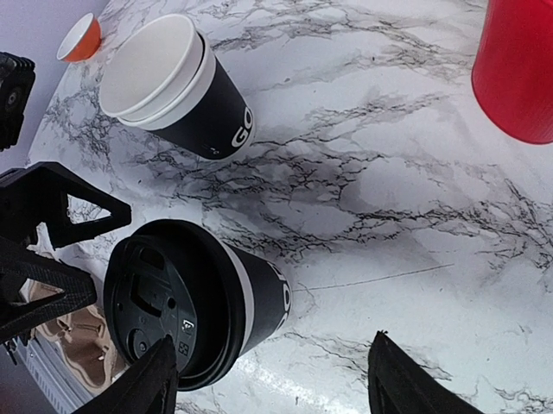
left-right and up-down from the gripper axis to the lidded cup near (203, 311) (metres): left 0.027 and up 0.001
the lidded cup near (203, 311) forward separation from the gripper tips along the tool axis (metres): 0.019
